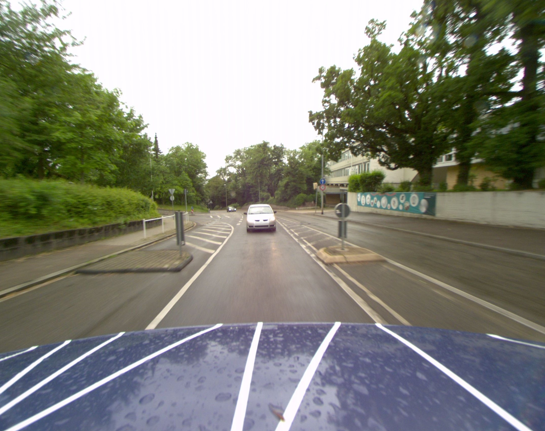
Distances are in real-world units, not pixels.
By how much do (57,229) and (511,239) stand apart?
16.0 metres

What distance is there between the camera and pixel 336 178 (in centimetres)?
6050

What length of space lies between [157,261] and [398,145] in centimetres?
1637

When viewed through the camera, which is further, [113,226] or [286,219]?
[286,219]

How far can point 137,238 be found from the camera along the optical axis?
11.1 metres

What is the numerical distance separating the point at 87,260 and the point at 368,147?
59.4ft

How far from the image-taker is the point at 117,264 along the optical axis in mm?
6286

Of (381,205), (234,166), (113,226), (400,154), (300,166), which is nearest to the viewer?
(113,226)

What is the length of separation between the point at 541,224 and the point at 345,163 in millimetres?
43425

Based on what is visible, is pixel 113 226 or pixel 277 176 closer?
pixel 113 226

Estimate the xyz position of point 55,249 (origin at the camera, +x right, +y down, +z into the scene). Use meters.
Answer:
(-7.35, 1.16, 7.42)

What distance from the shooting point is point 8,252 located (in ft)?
19.8

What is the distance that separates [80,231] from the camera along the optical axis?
8639mm

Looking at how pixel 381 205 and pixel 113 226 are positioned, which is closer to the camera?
pixel 113 226

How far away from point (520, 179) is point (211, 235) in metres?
14.3

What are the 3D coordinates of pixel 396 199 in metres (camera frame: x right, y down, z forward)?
(9.63, -1.32, 18.55)

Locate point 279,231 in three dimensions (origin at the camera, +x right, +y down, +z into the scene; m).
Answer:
(0.37, 0.91, 13.77)

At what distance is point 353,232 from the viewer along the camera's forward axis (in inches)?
476

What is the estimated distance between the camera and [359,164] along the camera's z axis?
41294mm

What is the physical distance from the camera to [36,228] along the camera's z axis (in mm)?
7197

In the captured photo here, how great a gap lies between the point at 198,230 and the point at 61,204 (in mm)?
7904

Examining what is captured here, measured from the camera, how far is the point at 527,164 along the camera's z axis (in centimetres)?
979

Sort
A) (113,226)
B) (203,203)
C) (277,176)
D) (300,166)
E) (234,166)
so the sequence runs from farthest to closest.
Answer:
(234,166) > (203,203) > (277,176) > (300,166) > (113,226)
